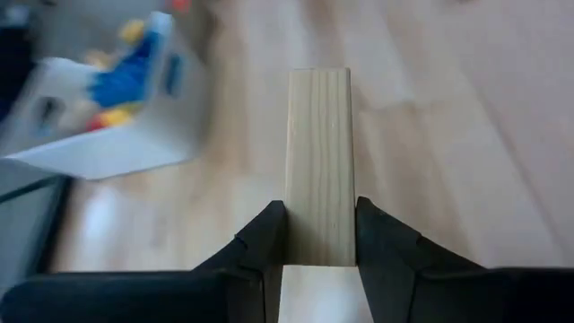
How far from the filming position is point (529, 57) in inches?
8.61

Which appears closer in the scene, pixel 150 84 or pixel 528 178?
pixel 528 178

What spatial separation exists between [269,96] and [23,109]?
281mm

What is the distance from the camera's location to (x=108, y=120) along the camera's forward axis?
0.27 metres

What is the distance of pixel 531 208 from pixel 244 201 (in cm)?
20.8

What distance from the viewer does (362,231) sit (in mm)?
88

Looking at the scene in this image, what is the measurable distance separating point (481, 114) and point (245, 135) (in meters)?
0.20

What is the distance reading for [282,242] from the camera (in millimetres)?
87

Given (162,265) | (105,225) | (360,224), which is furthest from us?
(105,225)

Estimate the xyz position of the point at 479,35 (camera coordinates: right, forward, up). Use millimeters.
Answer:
(160, 242, 109)

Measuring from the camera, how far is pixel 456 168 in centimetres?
20.5

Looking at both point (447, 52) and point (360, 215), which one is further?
point (447, 52)

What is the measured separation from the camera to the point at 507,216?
0.18m

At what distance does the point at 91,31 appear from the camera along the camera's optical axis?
43.2 cm

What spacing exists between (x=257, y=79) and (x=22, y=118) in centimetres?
26.7

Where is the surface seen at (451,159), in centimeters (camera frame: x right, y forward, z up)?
(11.7, 20.9, 0.4)

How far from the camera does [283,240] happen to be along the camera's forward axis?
9.4 cm

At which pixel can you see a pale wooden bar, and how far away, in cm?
(319, 161), 10.7 cm
